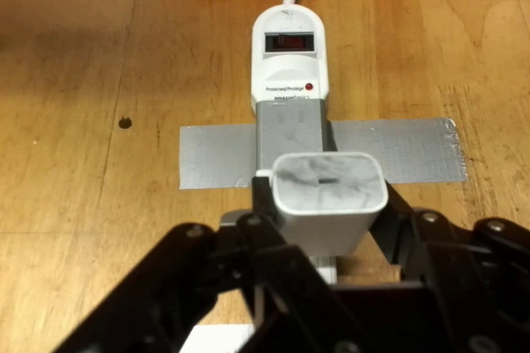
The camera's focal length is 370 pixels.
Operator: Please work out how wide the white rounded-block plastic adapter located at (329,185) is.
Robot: I'd put it at 0.042 metres.
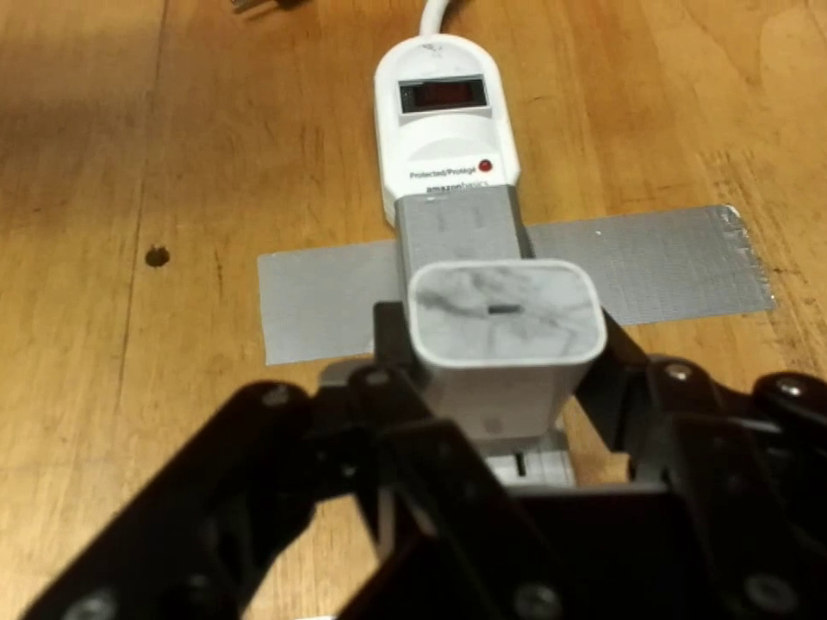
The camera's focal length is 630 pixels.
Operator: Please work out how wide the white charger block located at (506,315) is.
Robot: I'd put it at 0.041 metres.
